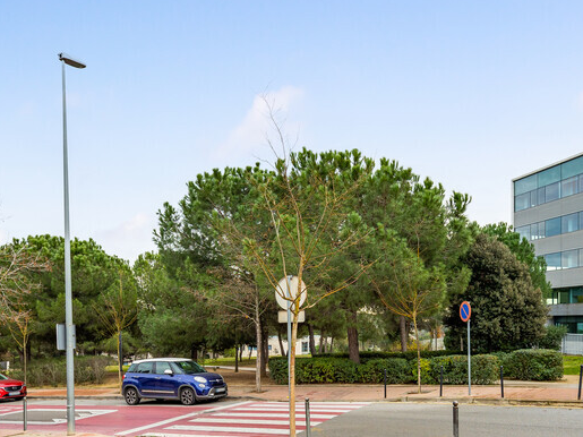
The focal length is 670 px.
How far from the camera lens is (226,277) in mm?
28712

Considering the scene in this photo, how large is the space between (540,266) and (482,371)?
2627 cm

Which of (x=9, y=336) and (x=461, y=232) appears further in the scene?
(x=9, y=336)

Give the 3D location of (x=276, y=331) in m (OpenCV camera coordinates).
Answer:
(-0.72, 5.51, 32.79)

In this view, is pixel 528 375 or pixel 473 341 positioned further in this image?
pixel 473 341

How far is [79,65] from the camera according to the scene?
1778cm

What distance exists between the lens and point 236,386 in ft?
92.9

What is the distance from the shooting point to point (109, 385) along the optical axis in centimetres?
3391

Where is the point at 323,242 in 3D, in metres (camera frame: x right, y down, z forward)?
(1.11, 0.85, 23.21)

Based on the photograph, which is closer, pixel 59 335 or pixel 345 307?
pixel 59 335

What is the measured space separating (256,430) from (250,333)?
16.2 metres

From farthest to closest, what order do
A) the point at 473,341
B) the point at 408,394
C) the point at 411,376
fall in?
the point at 473,341 > the point at 411,376 > the point at 408,394

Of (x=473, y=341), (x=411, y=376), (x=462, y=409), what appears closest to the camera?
(x=462, y=409)

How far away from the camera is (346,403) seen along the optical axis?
20178 millimetres

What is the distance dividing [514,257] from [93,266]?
2298 cm

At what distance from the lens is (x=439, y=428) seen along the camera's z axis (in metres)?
14.0

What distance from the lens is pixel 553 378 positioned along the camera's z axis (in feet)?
79.3

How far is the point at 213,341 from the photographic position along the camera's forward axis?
3184cm

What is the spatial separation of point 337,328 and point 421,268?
524 centimetres

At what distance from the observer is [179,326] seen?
96.7 ft

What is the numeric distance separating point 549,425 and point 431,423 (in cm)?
244

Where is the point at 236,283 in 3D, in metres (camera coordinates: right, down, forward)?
(-2.24, 2.63, 27.07)

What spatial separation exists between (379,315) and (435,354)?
4.20 meters
